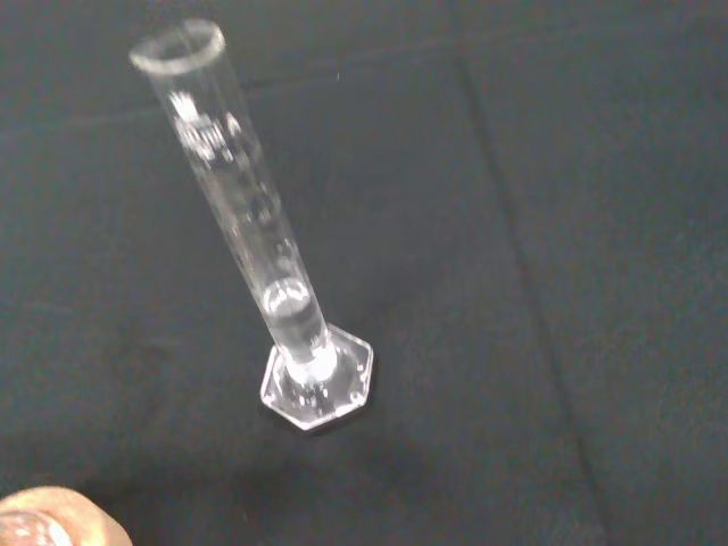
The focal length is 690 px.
**Assess if the point at x=61, y=100 is at a larger distance from the camera than the point at x=88, y=350.**
Yes

**the depth at the point at x=580, y=149 (m)?**
Depth: 0.454 metres.

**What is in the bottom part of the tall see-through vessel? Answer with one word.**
Liquid

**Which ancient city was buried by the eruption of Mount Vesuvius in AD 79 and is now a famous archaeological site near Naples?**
The city was Pompeii.

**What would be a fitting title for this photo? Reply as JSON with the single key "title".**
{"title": "Graduated Cylinder on a Dark Surface"}

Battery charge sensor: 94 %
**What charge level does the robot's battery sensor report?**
The battery sensor reports a charge of 94 %.

**Figure out whether the point at x=527, y=217 or the cylinder @ x=256, y=245 is nearer the camera.**
That's the cylinder @ x=256, y=245.

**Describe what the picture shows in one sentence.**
A clear graduated cylinder with a hexagonal base and a little clear liquid in it stands on a dark surface, with part of a rounded tan object in the bottom-left corner.

**Would you say the point at x=563, y=479 or the point at x=80, y=269 is farther from the camera?**
the point at x=80, y=269

